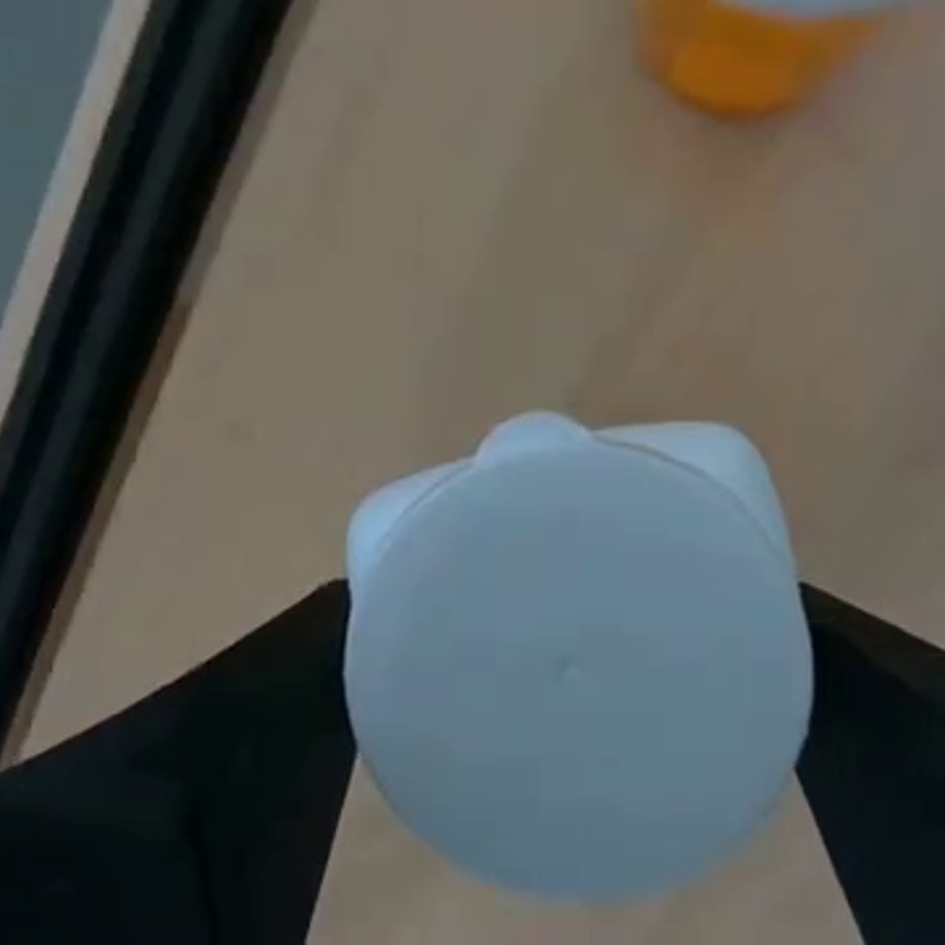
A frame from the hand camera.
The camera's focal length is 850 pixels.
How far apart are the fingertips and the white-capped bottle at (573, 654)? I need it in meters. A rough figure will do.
Approx. 0.04 m
